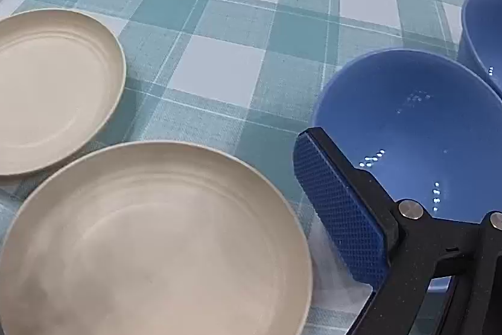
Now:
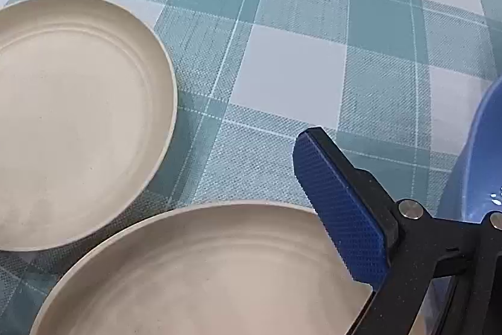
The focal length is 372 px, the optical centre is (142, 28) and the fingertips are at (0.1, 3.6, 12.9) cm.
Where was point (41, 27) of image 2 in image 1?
[35, 33]
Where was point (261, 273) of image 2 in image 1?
[178, 202]
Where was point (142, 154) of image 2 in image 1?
[97, 118]
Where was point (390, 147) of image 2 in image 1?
[292, 122]
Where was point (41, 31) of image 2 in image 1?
[34, 36]
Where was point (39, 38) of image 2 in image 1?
[32, 41]
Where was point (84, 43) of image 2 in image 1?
[66, 45]
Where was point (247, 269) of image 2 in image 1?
[167, 198]
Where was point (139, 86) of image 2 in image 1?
[101, 74]
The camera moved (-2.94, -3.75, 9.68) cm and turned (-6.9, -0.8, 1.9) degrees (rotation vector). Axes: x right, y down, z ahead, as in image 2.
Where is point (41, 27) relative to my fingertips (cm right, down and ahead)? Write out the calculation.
In image 1: (35, 33)
Lens distortion: small
With the camera's turn undone = (35, 33) rotated by (6.9, 0.8, -1.9) degrees = (40, -8)
Disparity in y = -8 - 27 = -35 px
Pixels from centre = -8 - 28 = -36 px
Depth = (focal length · move down - pixels from centre · move ahead) / disparity = (372 · (-3.75) - (-36) · 9.68) / (-35) = (-1395 - (-348.48)) / (-35) = -1046.52 / (-35) = 29.9 cm
Right of the camera ≈ -8.3 cm
Down from the camera ≈ -0.1 cm
From the fingertips = (right, down, depth) - fingertips = (-8.3, -0.1, 29.9) - (0.1, 3.6, 12.9) = (-8.4, -3.7, 17.0) cm
Between the fingers? no
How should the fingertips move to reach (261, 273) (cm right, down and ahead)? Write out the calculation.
In image 1: (178, 202)
Lens distortion: too large to triangulate
Depth by eye ≈ 15.6 cm
Right of the camera ≈ 6.2 cm
Down from the camera ≈ 12.9 cm
From the fingertips = (right, down, depth) - fingertips = (6.2, 12.9, 15.6) - (0.1, 3.6, 12.9) = (6.1, 9.3, 2.7) cm
Between the fingers? no
